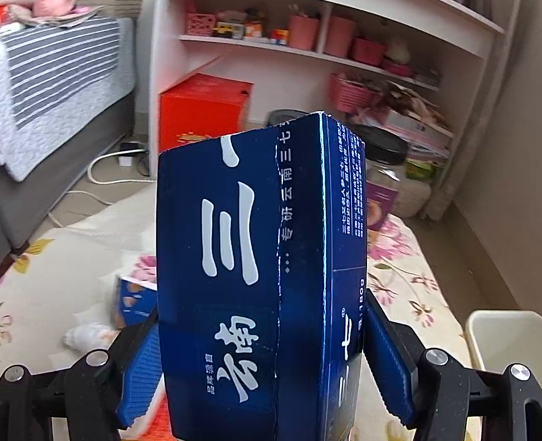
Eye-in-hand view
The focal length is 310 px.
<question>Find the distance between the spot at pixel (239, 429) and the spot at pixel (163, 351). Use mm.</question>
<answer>Around 34 mm</answer>
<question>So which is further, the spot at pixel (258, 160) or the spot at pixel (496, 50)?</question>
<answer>The spot at pixel (496, 50)</answer>
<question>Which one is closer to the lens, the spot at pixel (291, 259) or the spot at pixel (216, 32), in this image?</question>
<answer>The spot at pixel (291, 259)</answer>
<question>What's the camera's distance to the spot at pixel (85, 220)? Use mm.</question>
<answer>Around 437 mm</answer>
